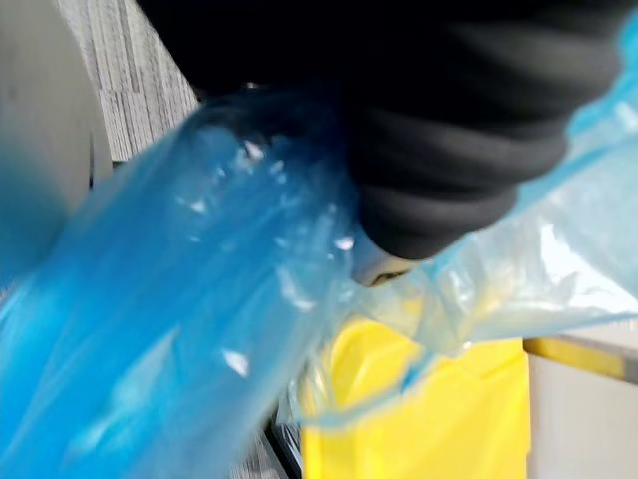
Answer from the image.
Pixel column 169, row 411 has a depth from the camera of 91 millimetres.
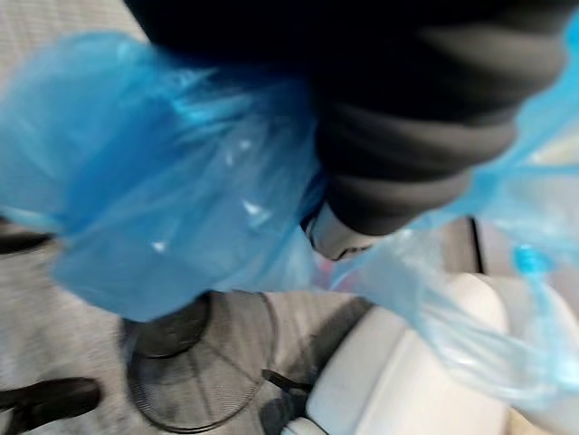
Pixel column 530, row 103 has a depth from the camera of 103 millimetres.
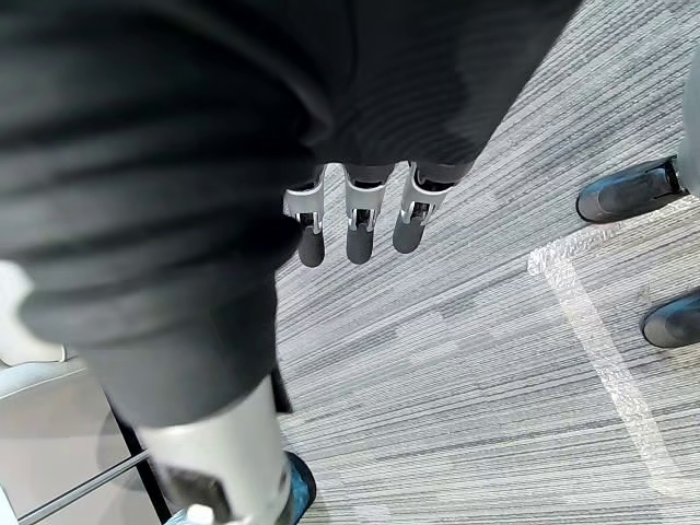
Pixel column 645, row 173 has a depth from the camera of 426 millimetres.
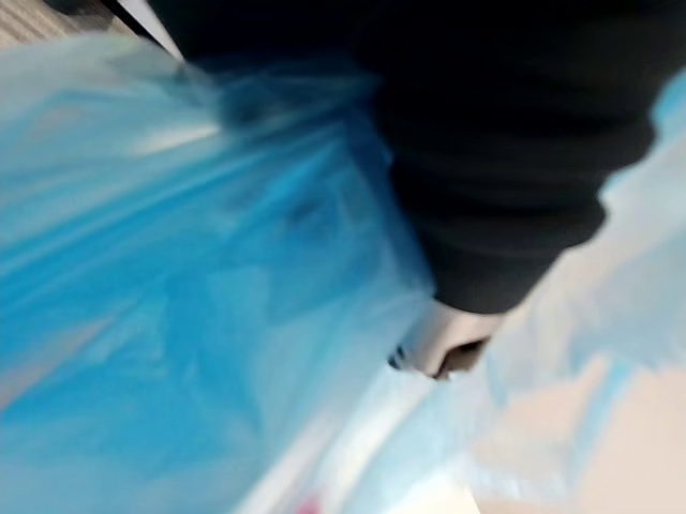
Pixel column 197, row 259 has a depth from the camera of 138 millimetres.
